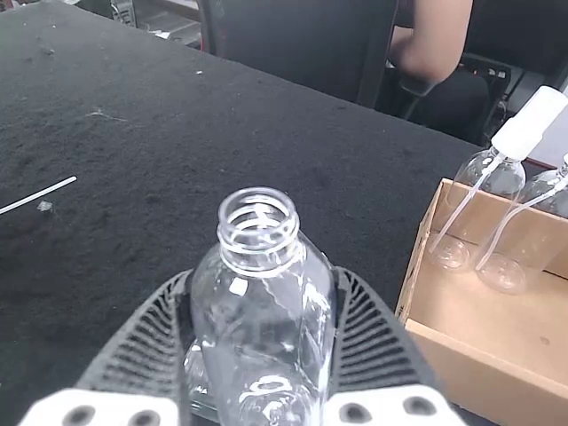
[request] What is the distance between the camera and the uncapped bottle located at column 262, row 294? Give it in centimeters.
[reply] roughly 10.6 cm
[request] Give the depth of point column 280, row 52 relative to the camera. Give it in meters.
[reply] roughly 0.806 m
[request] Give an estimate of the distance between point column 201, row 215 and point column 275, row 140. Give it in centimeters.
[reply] roughly 15.1 cm
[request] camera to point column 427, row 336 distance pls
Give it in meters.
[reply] roughly 0.244 m
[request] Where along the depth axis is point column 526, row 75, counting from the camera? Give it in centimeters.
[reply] roughly 153.9 cm
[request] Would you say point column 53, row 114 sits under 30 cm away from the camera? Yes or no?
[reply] no
